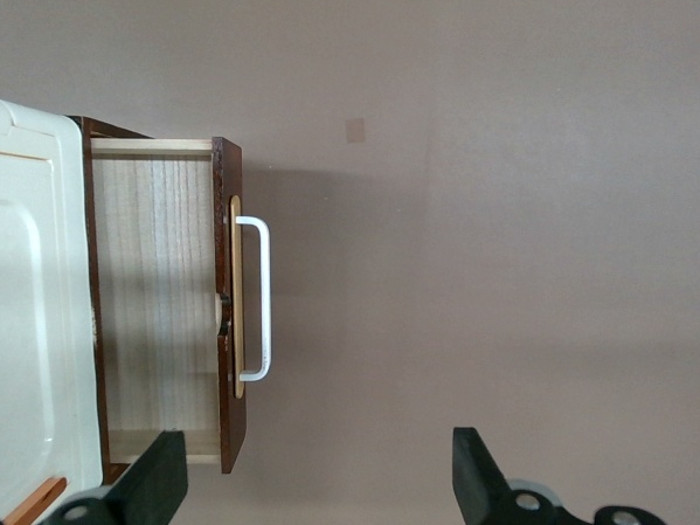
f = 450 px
What distance is the handle at column 265, row 299 from the camera at, in cm? Round it. Return JSON.
=> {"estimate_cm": 49}
What distance is the drawer at column 160, row 304 from the camera at, in cm? Round it. Return JSON.
=> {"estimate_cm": 46}
What distance is the surface at column 540, row 21 from the camera at, in cm? Round it. Return JSON.
=> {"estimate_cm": 55}
What distance is the surface at column 637, row 517 from the camera at, in cm? Round it. Return JSON.
=> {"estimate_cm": 9}
What distance is the surface at column 319, row 2 from the camera at, in cm? Round it. Return JSON.
=> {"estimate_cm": 55}
What distance is the surface at column 206, row 199 from the camera at, in cm? Round it. Return JSON.
=> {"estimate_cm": 44}
